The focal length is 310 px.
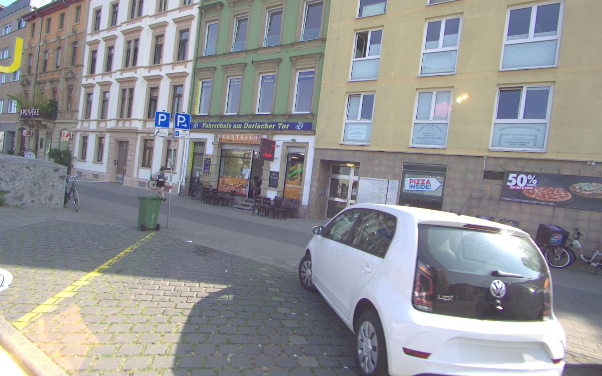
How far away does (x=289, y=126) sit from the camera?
49.9 ft

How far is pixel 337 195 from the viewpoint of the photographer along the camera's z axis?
16.7 metres

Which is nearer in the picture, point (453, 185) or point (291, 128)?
point (453, 185)

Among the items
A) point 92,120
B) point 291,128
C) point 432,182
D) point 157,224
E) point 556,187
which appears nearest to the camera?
point 157,224

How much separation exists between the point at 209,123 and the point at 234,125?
1.97 metres

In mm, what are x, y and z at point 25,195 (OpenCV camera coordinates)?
(-8041, -9, 9001)

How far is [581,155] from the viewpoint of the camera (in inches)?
382

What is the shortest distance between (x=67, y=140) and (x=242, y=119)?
69.4ft

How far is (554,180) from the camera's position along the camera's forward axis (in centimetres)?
1004

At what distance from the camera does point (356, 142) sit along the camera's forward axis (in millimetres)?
13635

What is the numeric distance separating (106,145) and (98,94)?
4304 mm

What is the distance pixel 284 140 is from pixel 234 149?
349cm

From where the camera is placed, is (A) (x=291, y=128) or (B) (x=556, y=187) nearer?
(B) (x=556, y=187)

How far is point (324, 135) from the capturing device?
14.3 m

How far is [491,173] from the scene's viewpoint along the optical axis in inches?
432

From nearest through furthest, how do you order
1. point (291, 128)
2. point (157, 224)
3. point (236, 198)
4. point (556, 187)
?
1. point (157, 224)
2. point (556, 187)
3. point (291, 128)
4. point (236, 198)

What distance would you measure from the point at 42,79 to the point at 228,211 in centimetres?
2919

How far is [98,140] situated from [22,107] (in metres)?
12.3

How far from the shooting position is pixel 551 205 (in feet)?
32.9

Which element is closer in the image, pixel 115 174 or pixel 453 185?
pixel 453 185

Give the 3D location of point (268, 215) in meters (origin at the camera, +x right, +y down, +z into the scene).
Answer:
(-1.47, 0.81, 13.59)

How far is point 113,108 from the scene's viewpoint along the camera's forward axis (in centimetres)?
2339

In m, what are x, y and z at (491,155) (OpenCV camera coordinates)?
(6.65, -1.39, 10.88)
